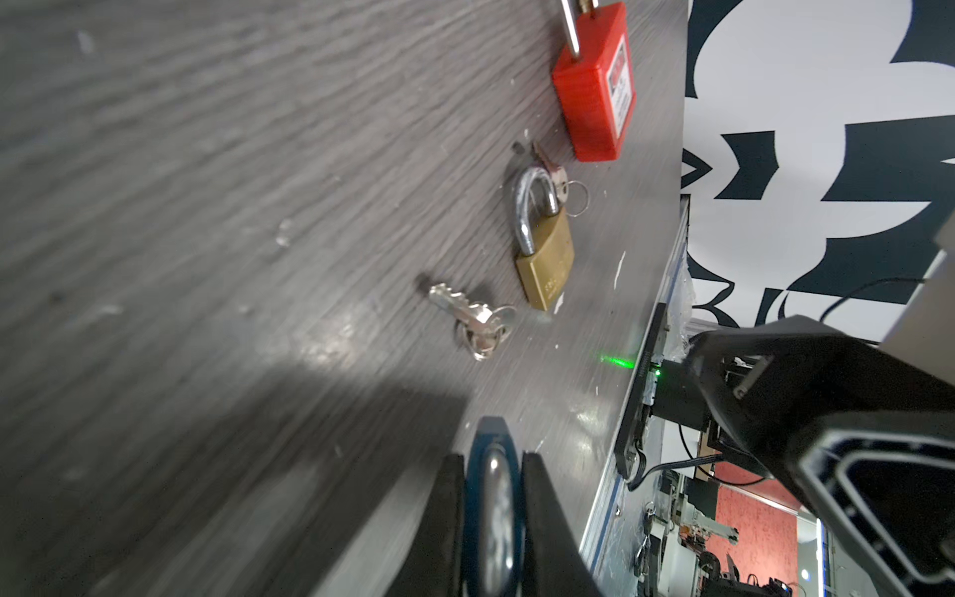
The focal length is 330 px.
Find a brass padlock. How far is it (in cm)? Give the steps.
Pixel: (545, 262)
Endpoints: (542, 168), (546, 310)
Span in the image = √((546 - 542)² + (310 - 168)²) = 142 px
True span ≈ 5.3 cm
Distance = focal length · true span / span in the image = 330 · 5.3 / 142 = 12.3 cm
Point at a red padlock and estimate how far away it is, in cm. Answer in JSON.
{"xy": [592, 71], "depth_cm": 12.7}
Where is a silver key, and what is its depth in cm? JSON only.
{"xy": [485, 324], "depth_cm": 11.0}
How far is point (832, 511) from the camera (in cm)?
11.0
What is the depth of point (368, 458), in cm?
8.5
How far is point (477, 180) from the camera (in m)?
0.105
